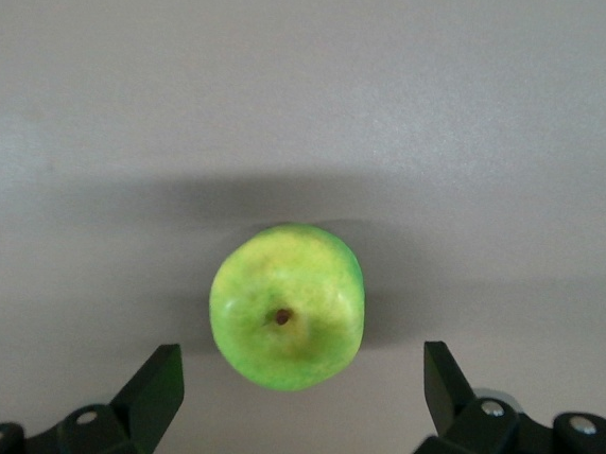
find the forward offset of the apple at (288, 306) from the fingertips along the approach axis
around 1.1 in
